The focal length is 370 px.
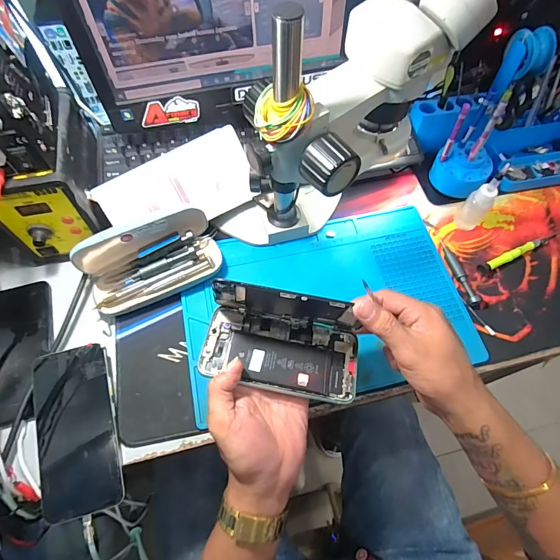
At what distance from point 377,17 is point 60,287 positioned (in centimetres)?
48.1

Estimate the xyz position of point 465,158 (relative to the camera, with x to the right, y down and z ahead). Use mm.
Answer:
(250, -164, 502)

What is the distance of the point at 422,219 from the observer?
52.1cm

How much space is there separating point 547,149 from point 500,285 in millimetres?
236

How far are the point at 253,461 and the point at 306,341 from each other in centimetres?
12.1

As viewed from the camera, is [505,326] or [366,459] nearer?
[505,326]

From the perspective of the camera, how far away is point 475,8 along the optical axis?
31.3cm

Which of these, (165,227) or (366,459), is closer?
(165,227)

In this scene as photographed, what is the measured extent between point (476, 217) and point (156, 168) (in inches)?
16.32

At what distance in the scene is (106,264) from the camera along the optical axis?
1.510ft

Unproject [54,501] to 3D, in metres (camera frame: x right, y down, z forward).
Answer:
(-0.326, 0.321, 0.538)

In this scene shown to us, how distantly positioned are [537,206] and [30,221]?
0.66 meters

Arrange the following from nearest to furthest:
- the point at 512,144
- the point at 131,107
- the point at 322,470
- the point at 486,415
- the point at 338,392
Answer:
the point at 486,415 → the point at 338,392 → the point at 131,107 → the point at 512,144 → the point at 322,470

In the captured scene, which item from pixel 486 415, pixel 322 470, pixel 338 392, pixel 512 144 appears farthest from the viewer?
pixel 322 470

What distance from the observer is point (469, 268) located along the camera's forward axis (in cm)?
48.8

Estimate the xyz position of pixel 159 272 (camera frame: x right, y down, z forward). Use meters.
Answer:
(-0.151, -0.009, 0.465)

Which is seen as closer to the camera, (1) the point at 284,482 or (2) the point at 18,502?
(1) the point at 284,482

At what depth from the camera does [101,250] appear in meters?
0.45

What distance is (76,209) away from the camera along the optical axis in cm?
42.0

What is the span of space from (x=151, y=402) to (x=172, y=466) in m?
0.23

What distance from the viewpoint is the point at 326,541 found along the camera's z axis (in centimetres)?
53.7

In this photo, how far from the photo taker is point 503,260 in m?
0.48

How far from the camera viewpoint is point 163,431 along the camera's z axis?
15.70 inches
